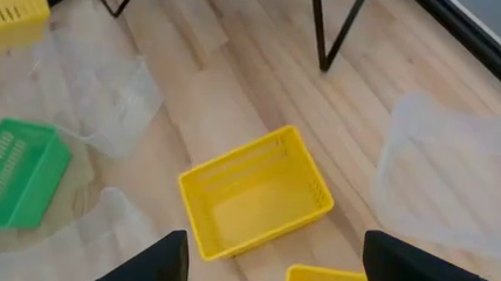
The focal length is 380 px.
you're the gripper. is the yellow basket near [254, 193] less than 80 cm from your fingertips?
yes
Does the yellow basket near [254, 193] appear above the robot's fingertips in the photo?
yes
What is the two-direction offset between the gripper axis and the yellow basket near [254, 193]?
0.2 cm right; 13.0 cm down
